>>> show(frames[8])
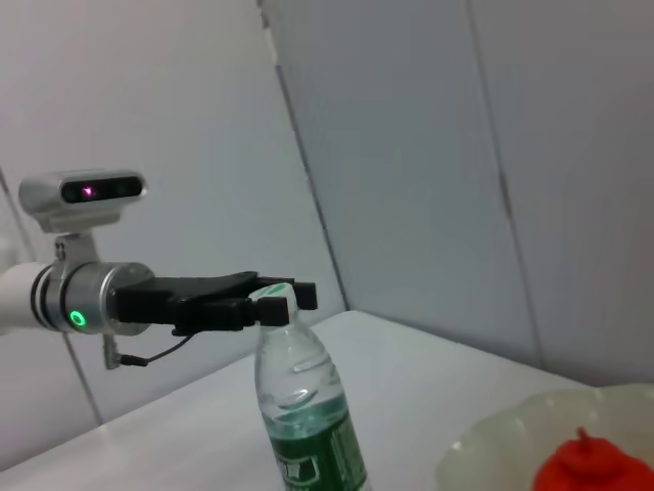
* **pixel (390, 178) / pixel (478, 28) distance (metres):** 0.241
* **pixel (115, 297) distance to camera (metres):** 0.472
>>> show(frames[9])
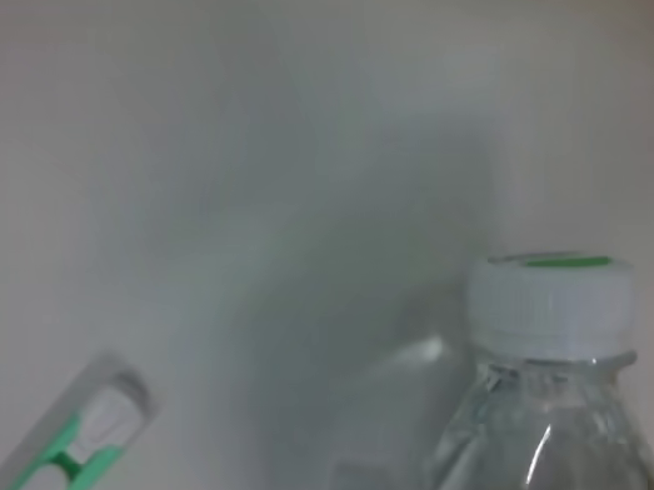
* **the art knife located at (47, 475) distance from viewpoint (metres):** 0.197
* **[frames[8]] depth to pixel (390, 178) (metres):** 0.786
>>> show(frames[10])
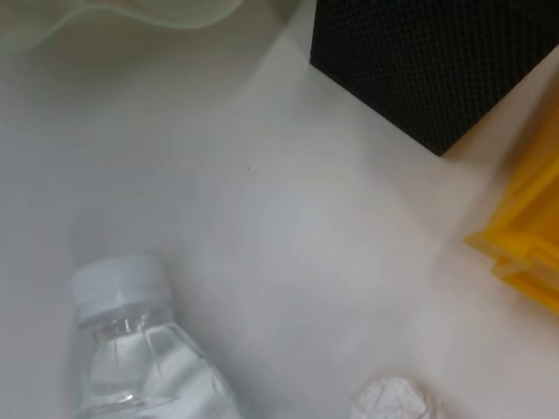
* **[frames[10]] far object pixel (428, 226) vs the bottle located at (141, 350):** pixel (428, 226)
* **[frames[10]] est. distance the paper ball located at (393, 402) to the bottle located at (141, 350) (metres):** 0.097
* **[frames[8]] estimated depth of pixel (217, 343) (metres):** 0.912
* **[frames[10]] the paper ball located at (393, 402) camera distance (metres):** 0.204
